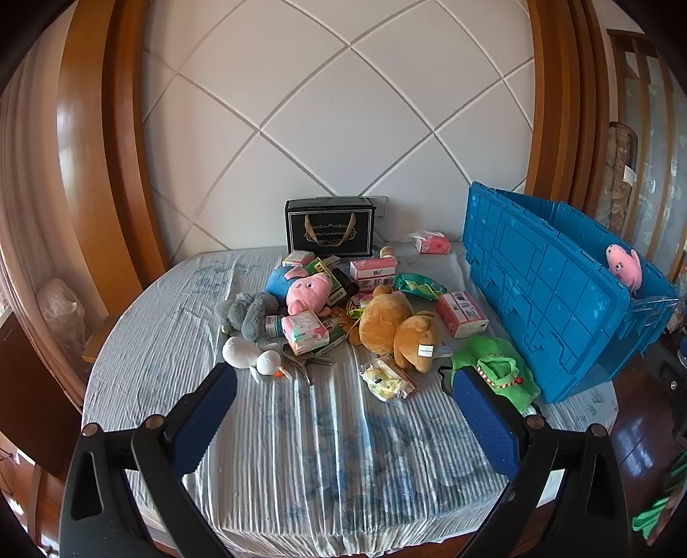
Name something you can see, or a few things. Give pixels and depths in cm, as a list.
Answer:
- brown bear plush [401,331]: 45.7 cm
- white duck [253,356]: 48.7 cm
- grey plush [249,313]: 56.1 cm
- yellow packet [387,378]: 44.9 cm
- pink tissue pack [432,243]: 88.5 cm
- table [301,472]: 32.5 cm

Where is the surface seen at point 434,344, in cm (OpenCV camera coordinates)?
(15.9, 9.4, 43.1)

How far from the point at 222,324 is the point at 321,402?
1.008 ft

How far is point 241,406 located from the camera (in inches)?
16.51

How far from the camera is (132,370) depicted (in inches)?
17.80

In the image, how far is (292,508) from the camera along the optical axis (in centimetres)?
27.5

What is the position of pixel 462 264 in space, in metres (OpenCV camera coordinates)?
(0.414, -0.088, 0.841)

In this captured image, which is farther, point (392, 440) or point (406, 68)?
point (406, 68)

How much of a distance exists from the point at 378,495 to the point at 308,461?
120mm

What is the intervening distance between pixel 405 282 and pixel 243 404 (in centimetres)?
47.8

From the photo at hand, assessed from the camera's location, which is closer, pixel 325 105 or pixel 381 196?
pixel 325 105

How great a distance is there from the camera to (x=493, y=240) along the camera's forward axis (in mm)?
541

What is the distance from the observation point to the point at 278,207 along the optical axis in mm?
893

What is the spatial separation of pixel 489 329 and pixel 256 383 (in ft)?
1.785

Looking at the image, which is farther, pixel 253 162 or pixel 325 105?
pixel 253 162

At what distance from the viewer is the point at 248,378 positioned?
1.563ft

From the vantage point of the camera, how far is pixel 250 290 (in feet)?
2.363

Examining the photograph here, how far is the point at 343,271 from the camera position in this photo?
2.641 ft
